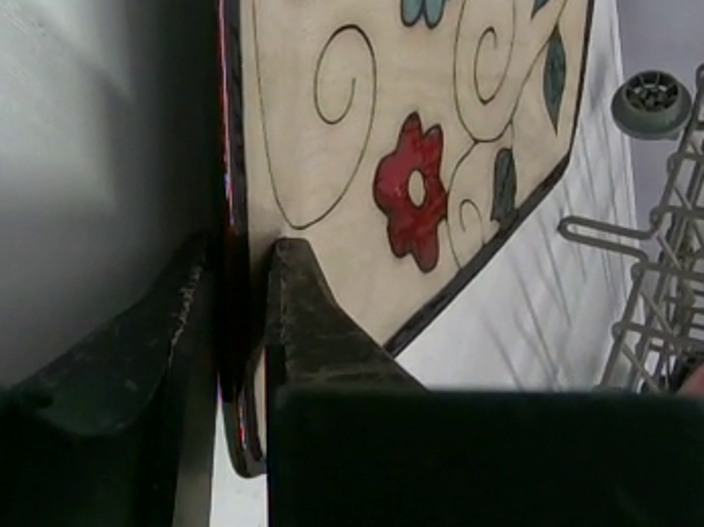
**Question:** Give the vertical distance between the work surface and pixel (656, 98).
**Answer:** Approx. 1.0 inches.

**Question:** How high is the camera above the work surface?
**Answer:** Approx. 3.6 inches.

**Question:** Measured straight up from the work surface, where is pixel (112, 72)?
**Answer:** Approx. 0.0 inches.

